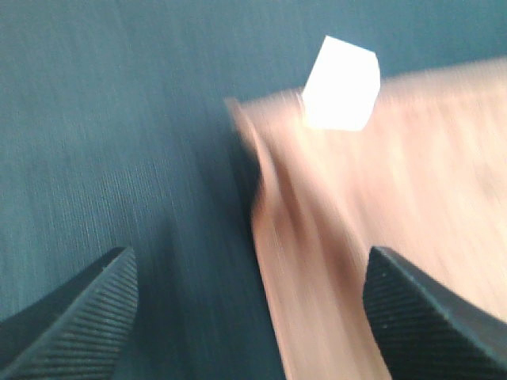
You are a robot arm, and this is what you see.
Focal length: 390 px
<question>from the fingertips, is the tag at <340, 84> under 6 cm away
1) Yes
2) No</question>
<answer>2</answer>
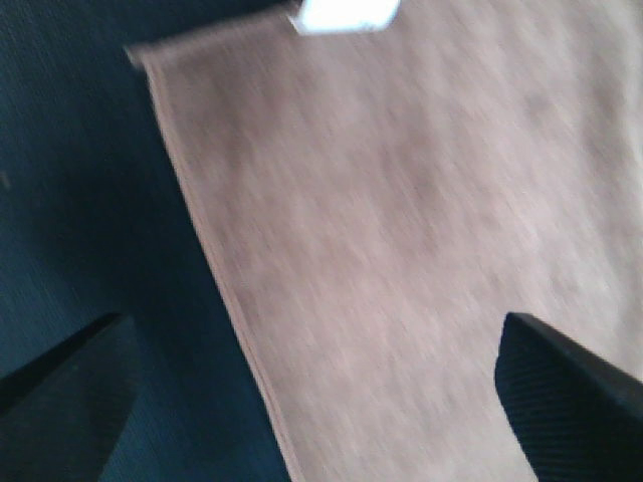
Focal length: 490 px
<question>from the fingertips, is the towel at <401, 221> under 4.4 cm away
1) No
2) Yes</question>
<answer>1</answer>
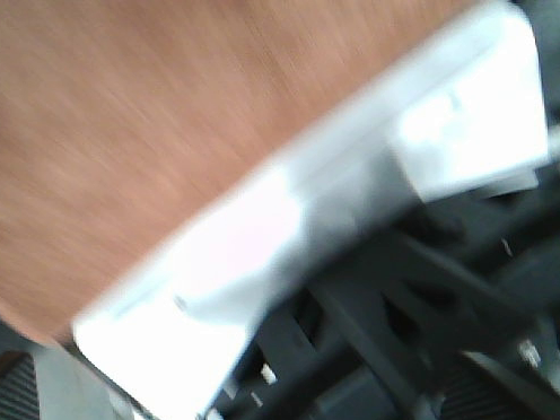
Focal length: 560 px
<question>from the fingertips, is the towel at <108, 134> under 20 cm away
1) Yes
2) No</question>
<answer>1</answer>
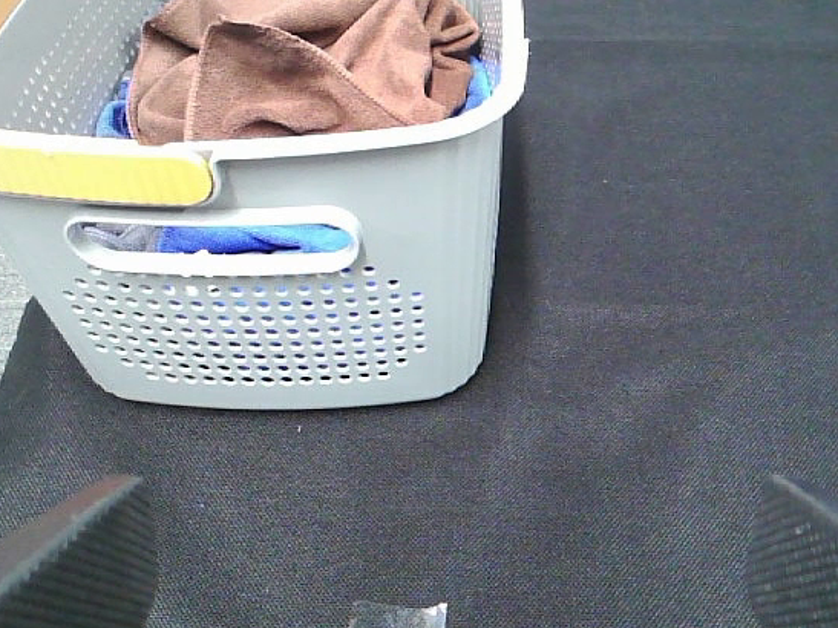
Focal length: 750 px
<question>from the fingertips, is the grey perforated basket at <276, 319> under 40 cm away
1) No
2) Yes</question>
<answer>2</answer>
